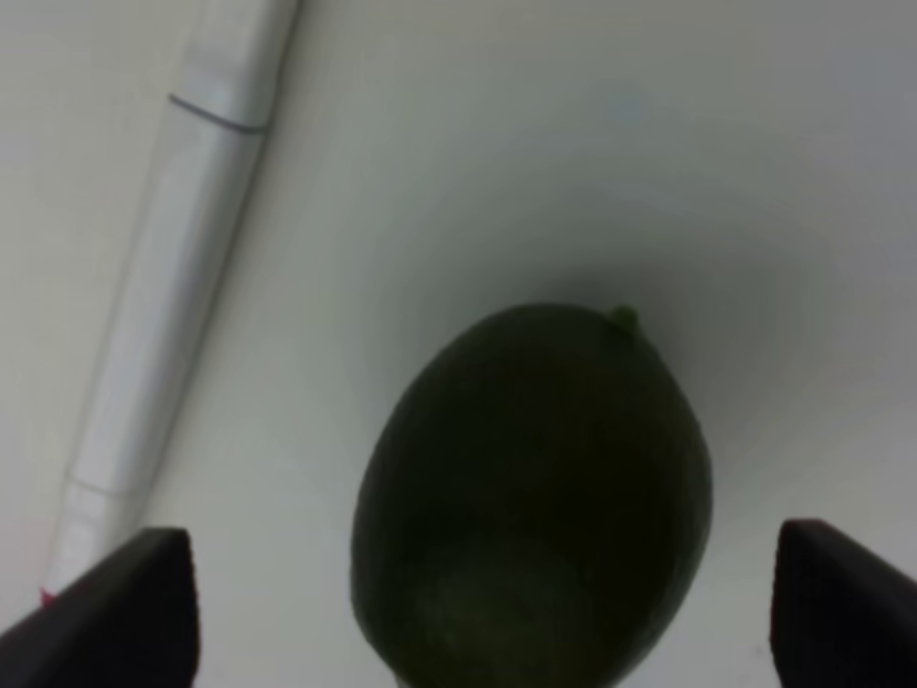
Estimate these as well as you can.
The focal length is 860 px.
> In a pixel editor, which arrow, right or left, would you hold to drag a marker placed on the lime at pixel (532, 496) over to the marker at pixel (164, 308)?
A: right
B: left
B
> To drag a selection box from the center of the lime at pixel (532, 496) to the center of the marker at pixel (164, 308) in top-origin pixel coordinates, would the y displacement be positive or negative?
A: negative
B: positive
A
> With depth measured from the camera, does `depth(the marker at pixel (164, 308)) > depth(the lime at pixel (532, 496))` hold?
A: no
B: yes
B
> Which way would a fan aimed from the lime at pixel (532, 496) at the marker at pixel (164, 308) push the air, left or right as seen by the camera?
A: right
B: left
B
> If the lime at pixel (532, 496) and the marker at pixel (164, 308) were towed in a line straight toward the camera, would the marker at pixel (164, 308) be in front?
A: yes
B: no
B
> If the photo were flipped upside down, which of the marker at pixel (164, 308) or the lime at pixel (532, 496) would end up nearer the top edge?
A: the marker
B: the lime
B
